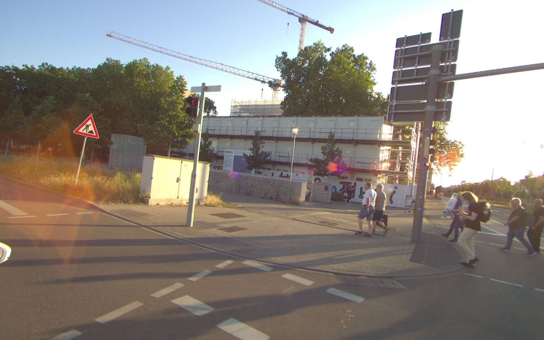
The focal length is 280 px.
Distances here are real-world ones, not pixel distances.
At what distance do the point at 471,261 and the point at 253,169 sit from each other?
2860cm

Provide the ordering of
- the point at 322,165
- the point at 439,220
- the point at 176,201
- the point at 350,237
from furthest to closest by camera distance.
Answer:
the point at 322,165, the point at 439,220, the point at 176,201, the point at 350,237

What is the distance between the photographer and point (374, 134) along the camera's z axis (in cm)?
2824

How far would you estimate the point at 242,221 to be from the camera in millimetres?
9445

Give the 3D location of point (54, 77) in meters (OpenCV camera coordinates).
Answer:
(-44.56, -19.64, 57.06)

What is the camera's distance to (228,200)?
53.0 ft

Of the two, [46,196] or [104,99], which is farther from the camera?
[104,99]

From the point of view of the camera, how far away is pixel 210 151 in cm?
3685

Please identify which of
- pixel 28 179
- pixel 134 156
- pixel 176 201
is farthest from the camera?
pixel 134 156

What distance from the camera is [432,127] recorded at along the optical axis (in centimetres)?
910

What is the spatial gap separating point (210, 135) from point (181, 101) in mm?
25827

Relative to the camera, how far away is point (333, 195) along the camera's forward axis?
25.8 metres

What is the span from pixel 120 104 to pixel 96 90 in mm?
10413

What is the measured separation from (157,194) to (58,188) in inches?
157

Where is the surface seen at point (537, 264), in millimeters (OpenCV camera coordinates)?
(7338, 2312, 7771)

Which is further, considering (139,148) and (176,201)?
(139,148)

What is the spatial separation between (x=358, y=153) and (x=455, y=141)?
32.7m

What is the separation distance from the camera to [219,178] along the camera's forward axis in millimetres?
21800

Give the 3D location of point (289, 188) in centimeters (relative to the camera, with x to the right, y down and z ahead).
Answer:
(104, 67, 1790)

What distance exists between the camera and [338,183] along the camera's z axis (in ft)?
93.3

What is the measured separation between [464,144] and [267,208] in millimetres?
48333

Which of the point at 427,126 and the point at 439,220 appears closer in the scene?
the point at 427,126

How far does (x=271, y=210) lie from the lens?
14038mm
